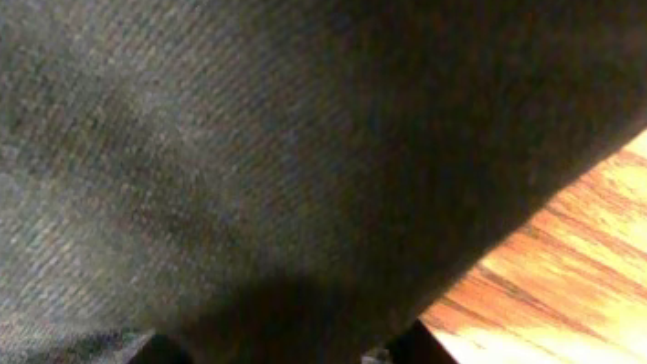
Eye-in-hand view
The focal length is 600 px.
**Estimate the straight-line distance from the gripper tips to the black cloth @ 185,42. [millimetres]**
52 millimetres

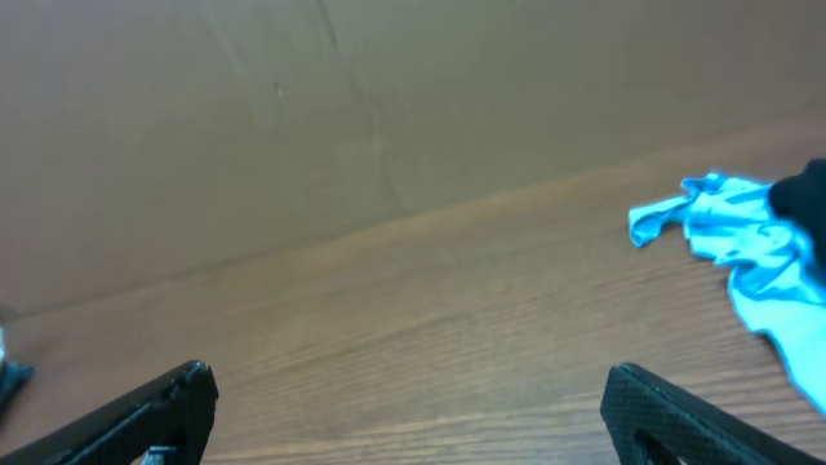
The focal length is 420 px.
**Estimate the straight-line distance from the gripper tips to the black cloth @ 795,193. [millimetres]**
410 millimetres

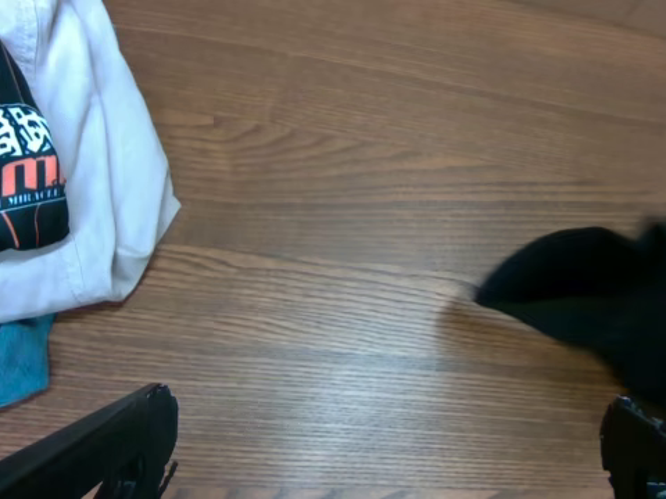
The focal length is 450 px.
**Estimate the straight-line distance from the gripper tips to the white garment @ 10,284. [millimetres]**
265 millimetres

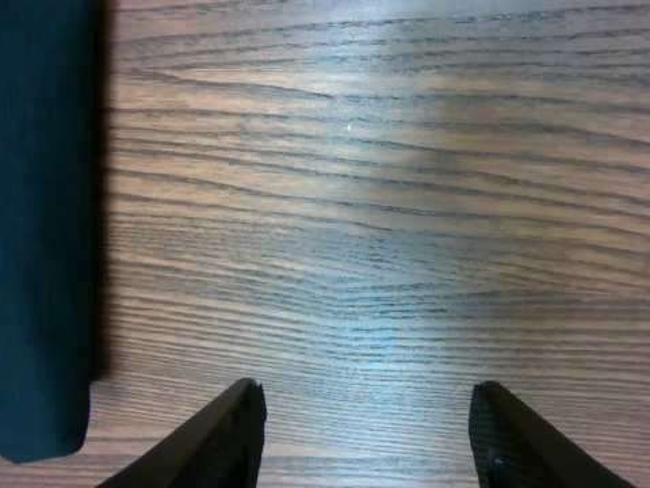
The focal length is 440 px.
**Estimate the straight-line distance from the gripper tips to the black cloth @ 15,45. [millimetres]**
148 millimetres

